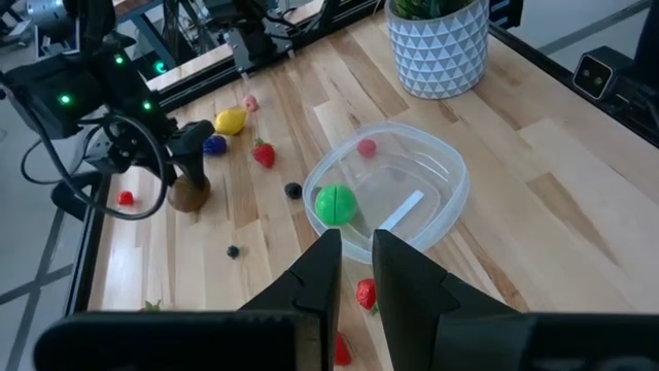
In a straight line, is the strawberry at (x=264, y=150) more than 0.6 m from where the gripper's fingertips are?
Answer: No.
would the gripper's fingertips end up beyond the green ball after going 0.5 m forward?
Answer: Yes.
